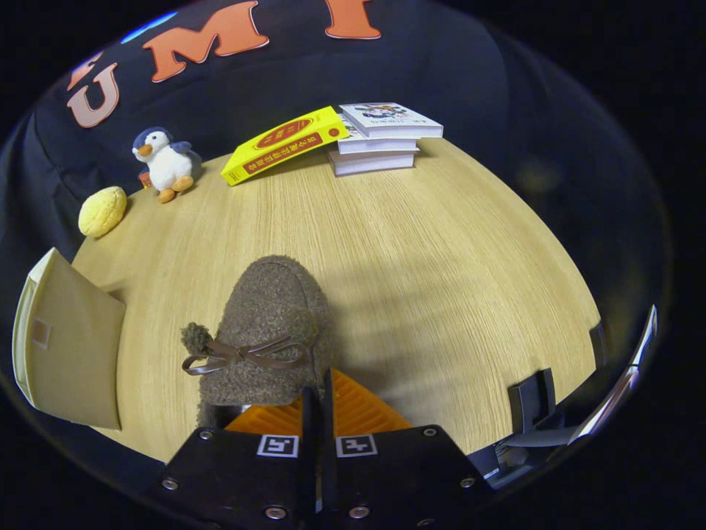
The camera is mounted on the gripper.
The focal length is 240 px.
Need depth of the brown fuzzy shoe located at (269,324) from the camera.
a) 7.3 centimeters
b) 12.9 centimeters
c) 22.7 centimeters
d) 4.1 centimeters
b

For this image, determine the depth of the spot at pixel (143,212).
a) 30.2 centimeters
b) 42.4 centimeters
b

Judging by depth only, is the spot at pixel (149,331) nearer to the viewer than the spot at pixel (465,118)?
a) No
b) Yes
b

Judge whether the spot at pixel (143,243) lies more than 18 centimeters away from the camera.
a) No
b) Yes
b

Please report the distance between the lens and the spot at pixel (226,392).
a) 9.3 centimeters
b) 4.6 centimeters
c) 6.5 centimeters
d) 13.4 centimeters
a

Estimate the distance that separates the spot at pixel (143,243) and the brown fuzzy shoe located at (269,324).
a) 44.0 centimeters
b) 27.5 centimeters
a

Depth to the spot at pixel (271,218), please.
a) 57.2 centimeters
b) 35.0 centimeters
b

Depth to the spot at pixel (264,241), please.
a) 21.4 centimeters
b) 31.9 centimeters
b

